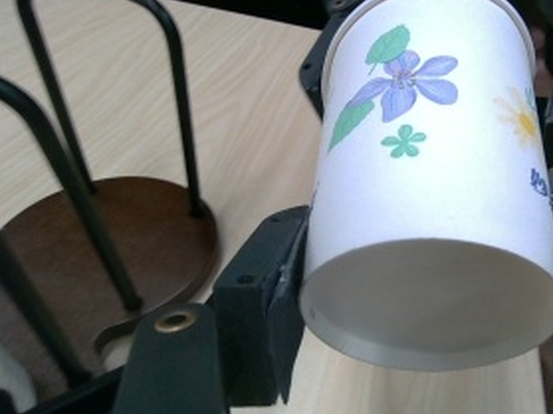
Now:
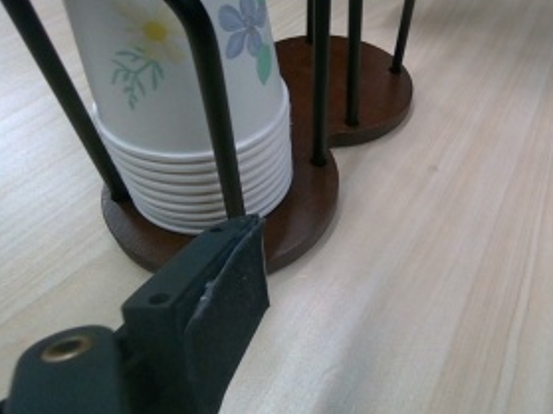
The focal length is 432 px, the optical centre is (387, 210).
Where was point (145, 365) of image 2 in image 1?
on the gripper
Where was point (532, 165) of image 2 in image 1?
hidden
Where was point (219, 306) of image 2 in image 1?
on the gripper
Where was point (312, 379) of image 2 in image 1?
out of view
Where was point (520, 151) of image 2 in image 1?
hidden
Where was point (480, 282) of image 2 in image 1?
out of view
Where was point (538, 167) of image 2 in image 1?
hidden
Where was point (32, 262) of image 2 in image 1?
out of view
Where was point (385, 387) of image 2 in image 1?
out of view
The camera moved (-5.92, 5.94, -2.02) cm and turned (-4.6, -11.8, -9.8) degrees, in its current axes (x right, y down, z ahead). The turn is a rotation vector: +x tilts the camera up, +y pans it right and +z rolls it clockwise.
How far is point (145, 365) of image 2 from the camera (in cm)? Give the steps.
Match in image 1: it moves with the camera, so can't triangulate
Estimated depth: about 6.5 cm
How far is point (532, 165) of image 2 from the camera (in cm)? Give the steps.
Match in image 1: hidden, so can't triangulate
Estimated depth: about 25.7 cm
